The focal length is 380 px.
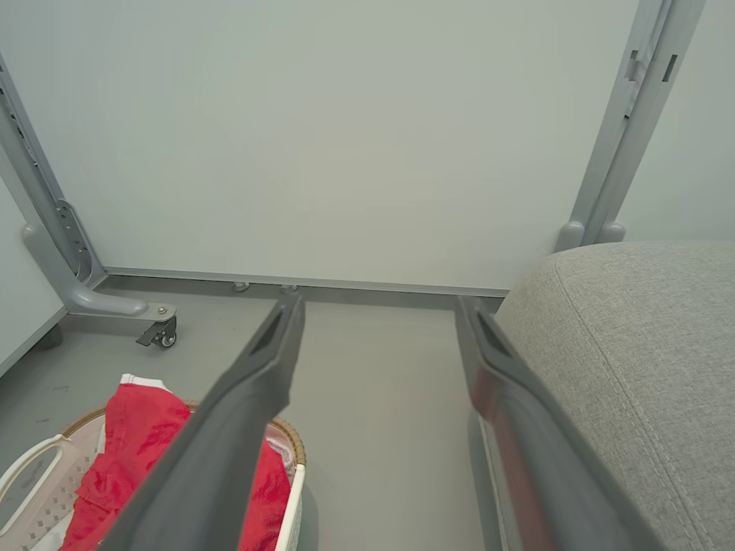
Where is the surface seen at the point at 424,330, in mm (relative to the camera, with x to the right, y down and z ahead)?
(116, 112, 764)

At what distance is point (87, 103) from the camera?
607 millimetres

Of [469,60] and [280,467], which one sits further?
[469,60]

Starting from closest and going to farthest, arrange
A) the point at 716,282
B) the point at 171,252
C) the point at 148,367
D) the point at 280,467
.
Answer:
1. the point at 716,282
2. the point at 280,467
3. the point at 148,367
4. the point at 171,252

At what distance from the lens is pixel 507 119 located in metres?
0.568

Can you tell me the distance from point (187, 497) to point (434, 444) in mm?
572

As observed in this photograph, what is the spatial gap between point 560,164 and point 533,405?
630mm

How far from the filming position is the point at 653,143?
566 millimetres

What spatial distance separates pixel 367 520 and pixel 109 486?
0.306 metres

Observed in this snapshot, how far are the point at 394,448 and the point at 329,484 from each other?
0.354ft

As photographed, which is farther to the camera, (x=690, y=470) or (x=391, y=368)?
(x=391, y=368)

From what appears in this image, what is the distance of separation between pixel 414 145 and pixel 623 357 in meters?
0.439

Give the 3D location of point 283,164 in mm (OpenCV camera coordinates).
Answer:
(-144, -190, 643)

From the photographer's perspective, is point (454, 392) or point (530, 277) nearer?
point (530, 277)

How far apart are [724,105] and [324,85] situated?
0.589 metres

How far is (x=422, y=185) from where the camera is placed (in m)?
0.642

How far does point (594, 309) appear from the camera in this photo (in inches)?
12.62

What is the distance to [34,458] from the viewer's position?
386mm

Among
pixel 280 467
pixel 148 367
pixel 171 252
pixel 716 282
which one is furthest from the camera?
pixel 171 252

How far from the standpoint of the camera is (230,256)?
0.767 m

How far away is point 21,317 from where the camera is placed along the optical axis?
2.006 feet

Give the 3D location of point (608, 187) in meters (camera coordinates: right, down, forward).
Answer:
(0.398, -0.145, 0.614)

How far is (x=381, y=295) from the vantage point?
0.856m
